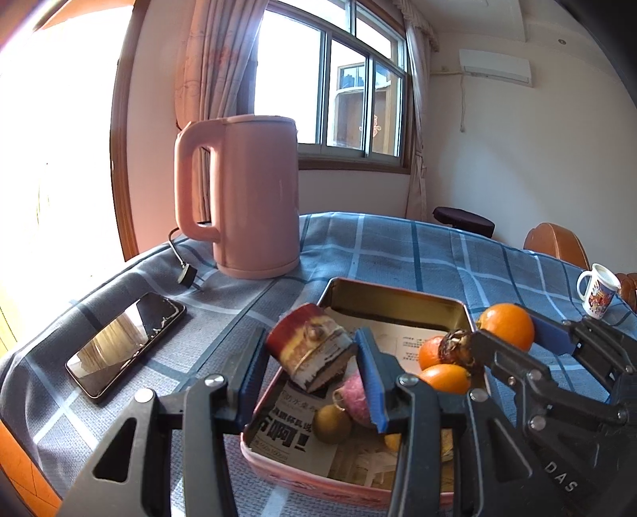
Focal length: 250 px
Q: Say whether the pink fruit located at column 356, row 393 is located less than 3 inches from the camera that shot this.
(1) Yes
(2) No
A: (2) No
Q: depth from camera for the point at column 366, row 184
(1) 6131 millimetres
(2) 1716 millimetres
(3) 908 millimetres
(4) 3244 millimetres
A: (2) 1716 millimetres
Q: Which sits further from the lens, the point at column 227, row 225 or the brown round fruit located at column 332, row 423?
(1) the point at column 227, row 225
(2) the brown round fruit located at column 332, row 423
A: (1) the point at column 227, row 225
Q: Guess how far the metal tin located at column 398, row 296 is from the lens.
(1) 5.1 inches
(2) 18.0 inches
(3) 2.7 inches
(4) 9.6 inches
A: (4) 9.6 inches
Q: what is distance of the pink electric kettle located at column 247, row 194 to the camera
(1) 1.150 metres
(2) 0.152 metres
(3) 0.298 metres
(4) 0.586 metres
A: (3) 0.298 metres
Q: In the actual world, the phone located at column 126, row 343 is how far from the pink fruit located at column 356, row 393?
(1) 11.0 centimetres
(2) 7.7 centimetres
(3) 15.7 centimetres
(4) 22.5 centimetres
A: (4) 22.5 centimetres
